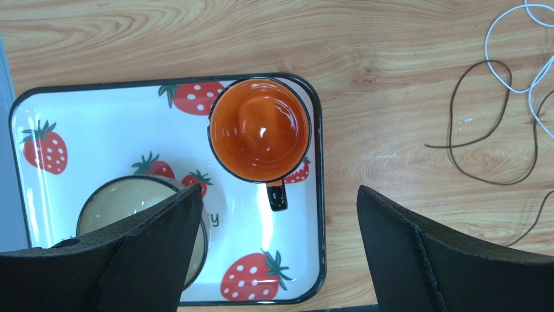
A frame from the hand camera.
[request] Between the orange cup and the strawberry-print tray at (98, 123), which sits farther from the robot's fingertips?
[reply] The strawberry-print tray.
[request] Would the beige bowl at (124, 201) have to shift to the right or to the left to be centred horizontally in the shot?
[reply] Right.
[request] Should the beige bowl at (124, 201) go down or up in the frame in order to reach the strawberry-print tray at (98, 123)?
[reply] Up.
[request] Is 3 centimetres of forward travel enough to carry the fingertips beyond the point where they line up with the beige bowl at (124, 201)?
[reply] Nope.
